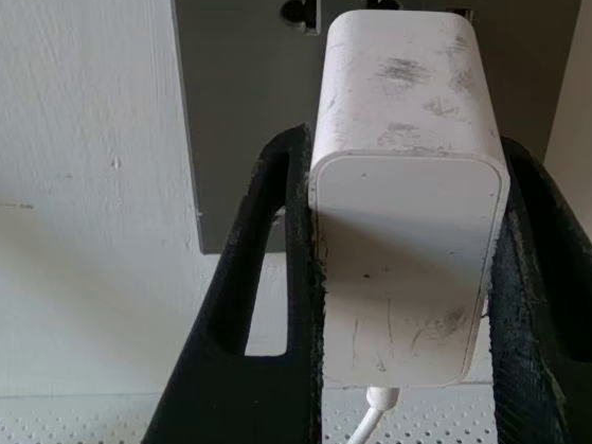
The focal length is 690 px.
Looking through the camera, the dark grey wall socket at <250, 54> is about 15 cm away.
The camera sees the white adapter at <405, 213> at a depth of 10 cm.
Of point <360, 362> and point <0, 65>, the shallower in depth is point <360, 362>.
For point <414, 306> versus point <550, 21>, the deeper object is point <550, 21>.
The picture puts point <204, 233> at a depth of 18 cm.
